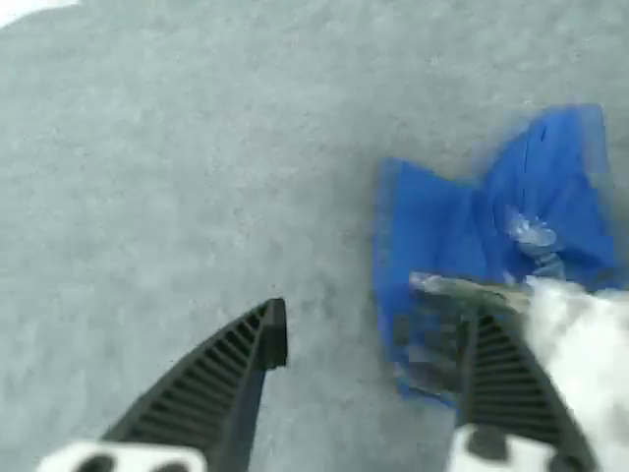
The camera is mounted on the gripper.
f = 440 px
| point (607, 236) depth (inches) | 12.0 |
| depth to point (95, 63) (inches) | 14.2 |
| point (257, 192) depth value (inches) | 13.1 |
